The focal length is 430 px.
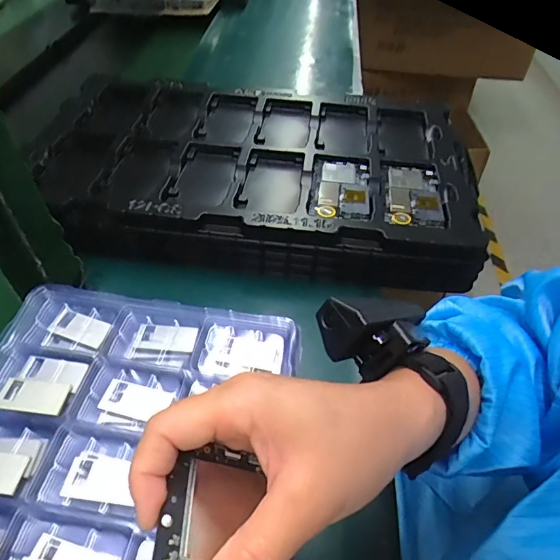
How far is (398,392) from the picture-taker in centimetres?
21.1

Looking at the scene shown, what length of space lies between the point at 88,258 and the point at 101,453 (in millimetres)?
299

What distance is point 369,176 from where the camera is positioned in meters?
0.541

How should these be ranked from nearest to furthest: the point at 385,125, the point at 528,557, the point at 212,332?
the point at 528,557, the point at 212,332, the point at 385,125

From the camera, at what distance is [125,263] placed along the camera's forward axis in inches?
20.16

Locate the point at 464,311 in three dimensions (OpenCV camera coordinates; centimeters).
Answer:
(12.2, 2.1, 28.7)

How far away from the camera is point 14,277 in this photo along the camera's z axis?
0.395 metres

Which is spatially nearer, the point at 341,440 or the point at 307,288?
the point at 341,440

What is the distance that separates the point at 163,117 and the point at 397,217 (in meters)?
0.368

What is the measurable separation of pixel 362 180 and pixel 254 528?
0.446 metres

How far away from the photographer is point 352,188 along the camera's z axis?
0.526m

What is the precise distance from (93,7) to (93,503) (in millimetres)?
1198

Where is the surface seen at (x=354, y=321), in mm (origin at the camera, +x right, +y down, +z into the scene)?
(40, 22, 233)

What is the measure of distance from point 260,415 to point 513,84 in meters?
1.575

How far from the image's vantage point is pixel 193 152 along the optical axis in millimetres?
564

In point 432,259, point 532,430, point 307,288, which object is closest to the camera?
point 532,430

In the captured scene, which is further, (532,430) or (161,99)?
(161,99)

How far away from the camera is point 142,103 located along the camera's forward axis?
0.643 meters

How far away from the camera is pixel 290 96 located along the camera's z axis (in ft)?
2.189

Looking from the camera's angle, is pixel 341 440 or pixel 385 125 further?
pixel 385 125

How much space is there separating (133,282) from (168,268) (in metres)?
0.046

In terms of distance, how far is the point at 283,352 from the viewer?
316mm

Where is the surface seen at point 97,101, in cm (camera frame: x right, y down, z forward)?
(-26.9, -26.4, 64.2)
